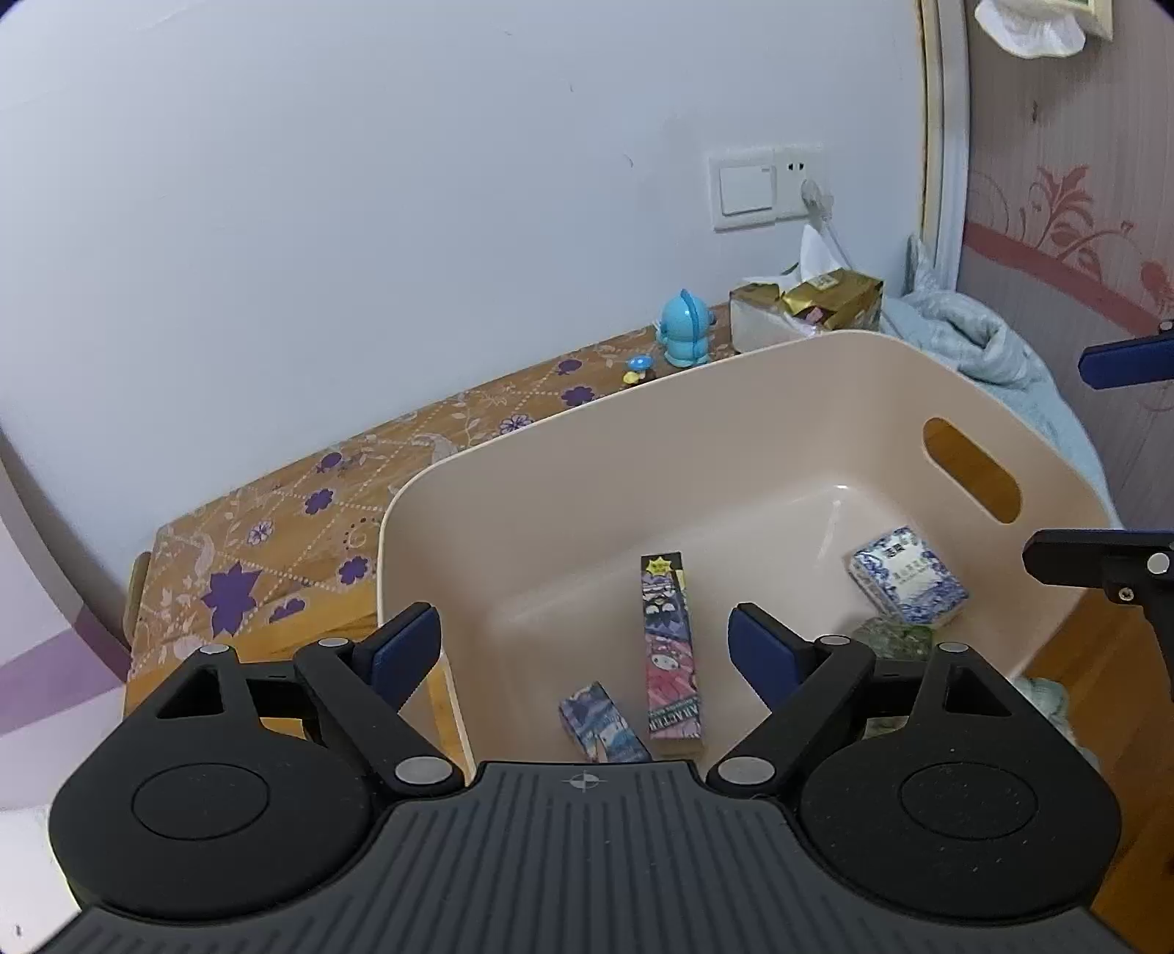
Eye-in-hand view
Input: Flicking between left and right images of a stereo camera here, which would appear to jump more: the wall socket or the blue-and-white tissue pack?
Output: the blue-and-white tissue pack
Input: Suppose a leash fixed at the camera lets a toy go as far as the wall socket at most. Could the toy get to the blue-and-white tissue pack?
Output: yes
